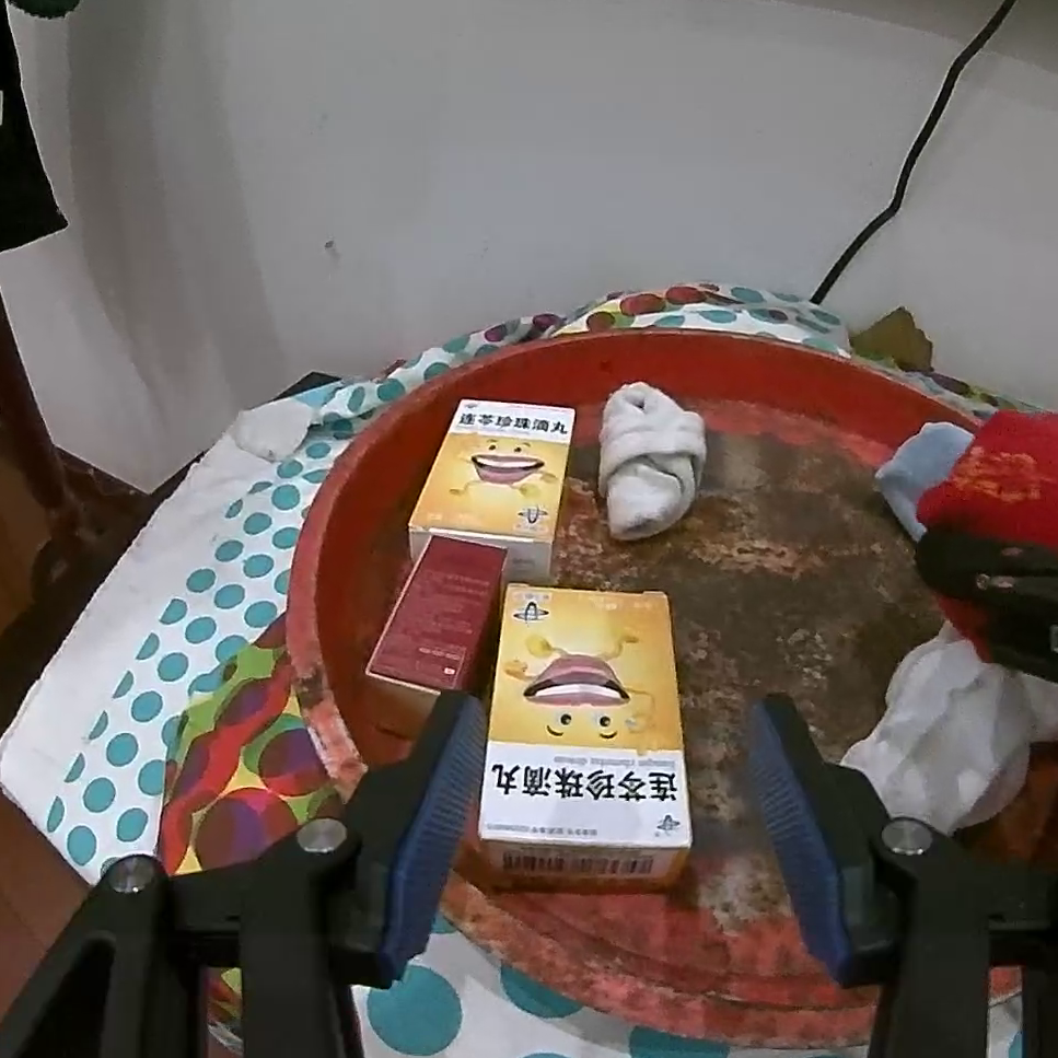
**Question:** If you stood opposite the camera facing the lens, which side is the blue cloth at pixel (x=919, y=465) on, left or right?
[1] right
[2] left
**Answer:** [2]

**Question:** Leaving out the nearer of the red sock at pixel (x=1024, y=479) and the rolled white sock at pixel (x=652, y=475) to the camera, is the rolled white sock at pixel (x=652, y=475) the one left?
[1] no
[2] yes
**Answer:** [2]

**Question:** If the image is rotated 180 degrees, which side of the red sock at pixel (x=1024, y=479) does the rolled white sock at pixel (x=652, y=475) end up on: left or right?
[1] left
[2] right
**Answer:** [2]

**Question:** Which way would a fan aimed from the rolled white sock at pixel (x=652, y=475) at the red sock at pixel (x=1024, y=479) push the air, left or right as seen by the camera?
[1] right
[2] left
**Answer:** [1]

